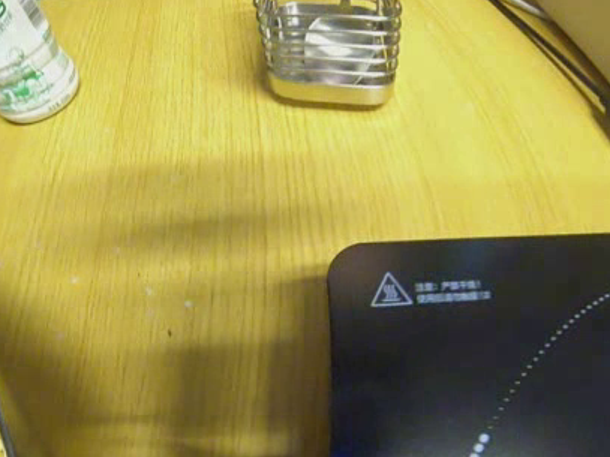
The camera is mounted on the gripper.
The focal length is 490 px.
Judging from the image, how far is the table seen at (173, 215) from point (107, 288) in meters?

Roughly 0.057 m.

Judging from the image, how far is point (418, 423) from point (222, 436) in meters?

Roughly 0.088 m.

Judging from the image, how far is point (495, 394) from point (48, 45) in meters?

Roughly 0.326 m.

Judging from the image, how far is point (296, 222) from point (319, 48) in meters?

Roughly 0.112 m.

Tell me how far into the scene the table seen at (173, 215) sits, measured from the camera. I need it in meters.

Roughly 0.251 m.

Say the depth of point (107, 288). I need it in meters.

Roughly 0.224 m.

